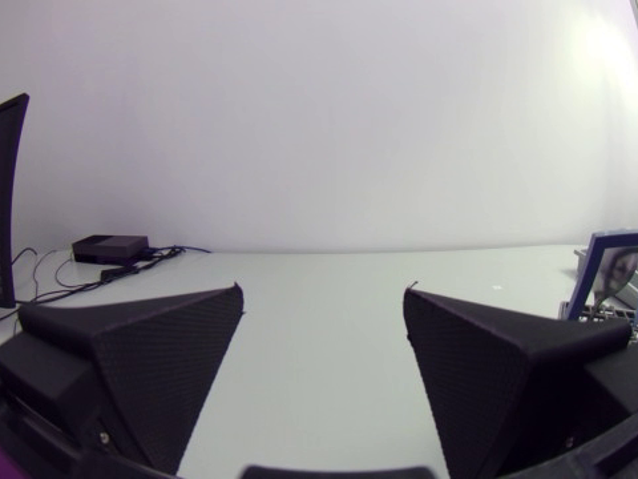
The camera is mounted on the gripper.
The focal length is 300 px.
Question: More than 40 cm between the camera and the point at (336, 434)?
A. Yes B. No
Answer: B.

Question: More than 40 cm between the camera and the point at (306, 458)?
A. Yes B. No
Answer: B.

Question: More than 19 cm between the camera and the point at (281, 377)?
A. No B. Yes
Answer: B.

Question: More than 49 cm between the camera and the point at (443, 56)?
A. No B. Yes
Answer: B.

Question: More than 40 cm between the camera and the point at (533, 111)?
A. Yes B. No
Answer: A.

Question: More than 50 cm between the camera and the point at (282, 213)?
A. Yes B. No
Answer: A.

